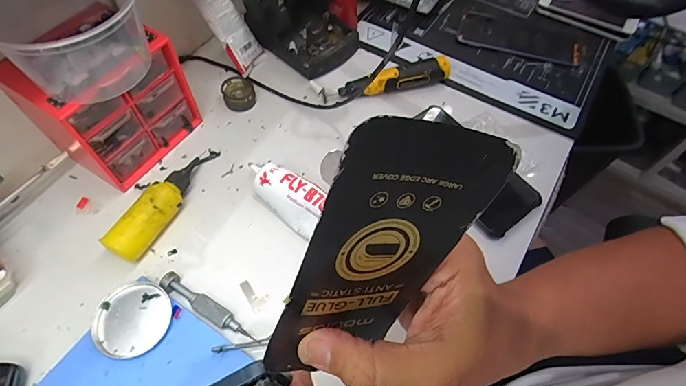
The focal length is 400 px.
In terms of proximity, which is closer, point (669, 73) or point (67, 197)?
point (67, 197)

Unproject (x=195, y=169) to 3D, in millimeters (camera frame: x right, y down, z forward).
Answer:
(-166, -27, 444)

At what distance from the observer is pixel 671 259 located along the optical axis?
11.82 inches

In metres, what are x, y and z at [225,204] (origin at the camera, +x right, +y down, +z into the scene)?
(-0.126, 0.012, 0.421)

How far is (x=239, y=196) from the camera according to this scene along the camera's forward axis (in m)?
0.426

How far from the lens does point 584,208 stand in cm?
134.9

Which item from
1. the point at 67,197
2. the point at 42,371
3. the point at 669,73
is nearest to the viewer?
the point at 42,371

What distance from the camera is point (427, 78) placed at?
1.646 ft

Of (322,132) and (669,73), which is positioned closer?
(322,132)

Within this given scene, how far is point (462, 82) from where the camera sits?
0.526 m

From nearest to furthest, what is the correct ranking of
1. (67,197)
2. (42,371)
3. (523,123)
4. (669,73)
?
(42,371) → (67,197) → (523,123) → (669,73)

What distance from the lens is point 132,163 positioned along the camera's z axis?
43.7 cm

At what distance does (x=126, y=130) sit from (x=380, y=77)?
29.3 centimetres

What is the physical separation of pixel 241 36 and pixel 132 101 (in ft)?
0.566

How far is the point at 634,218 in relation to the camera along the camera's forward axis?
526 millimetres

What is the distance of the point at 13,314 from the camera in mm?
353

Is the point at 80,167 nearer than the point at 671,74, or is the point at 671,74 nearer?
the point at 80,167

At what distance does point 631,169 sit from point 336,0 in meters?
1.370

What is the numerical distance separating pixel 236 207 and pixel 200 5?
247 millimetres

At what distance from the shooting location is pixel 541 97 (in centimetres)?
50.8

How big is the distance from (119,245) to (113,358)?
0.096m

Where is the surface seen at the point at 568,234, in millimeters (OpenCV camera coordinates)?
(749, 138, 1315)

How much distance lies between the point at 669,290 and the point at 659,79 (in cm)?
130.5
